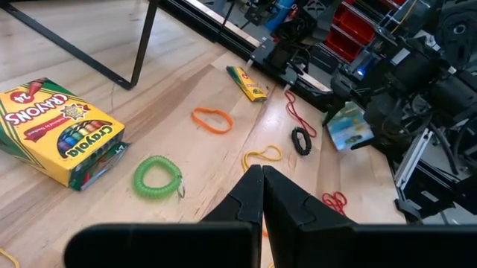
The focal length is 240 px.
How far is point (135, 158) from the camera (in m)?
0.264
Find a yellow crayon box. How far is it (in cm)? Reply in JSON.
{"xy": [60, 129], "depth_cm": 21.6}
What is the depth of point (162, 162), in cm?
27.2
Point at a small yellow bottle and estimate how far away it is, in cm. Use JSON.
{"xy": [246, 83], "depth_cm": 47.9}
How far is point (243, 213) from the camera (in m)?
0.064
